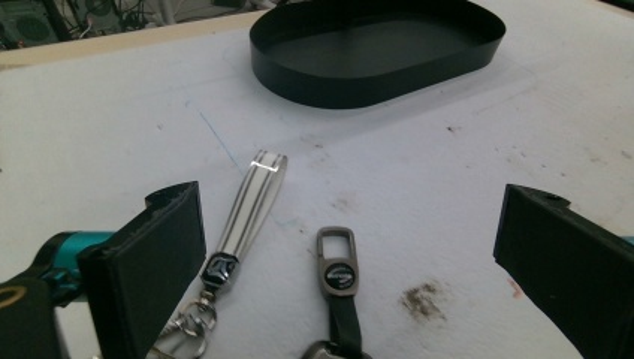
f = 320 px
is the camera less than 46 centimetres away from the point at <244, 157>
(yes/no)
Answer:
yes
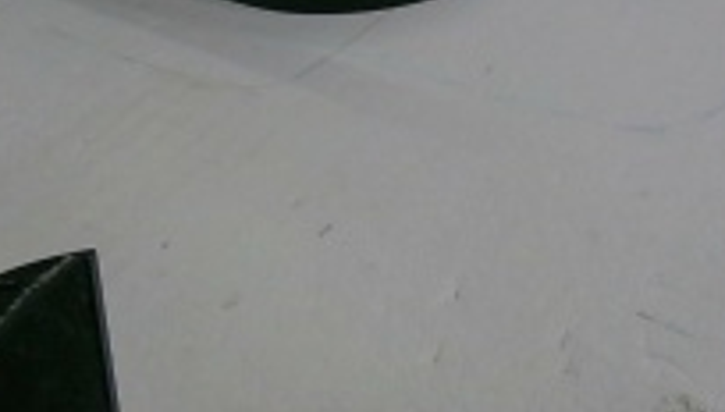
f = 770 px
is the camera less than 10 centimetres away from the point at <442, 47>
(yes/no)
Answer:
no
